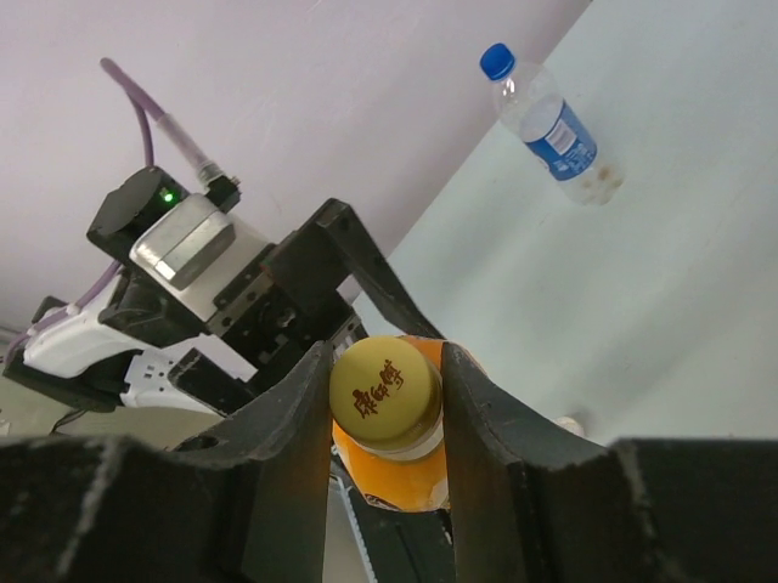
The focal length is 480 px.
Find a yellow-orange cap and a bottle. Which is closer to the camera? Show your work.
Yellow-orange cap: pixel (384, 385), depth ≈ 13.0 cm
Bottle: pixel (533, 109), depth ≈ 47.9 cm
Comparison: 13.0 < 47.9
Answer: yellow-orange cap
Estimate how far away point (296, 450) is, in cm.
7.7
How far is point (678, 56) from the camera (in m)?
0.589
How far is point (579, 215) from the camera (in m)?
0.596
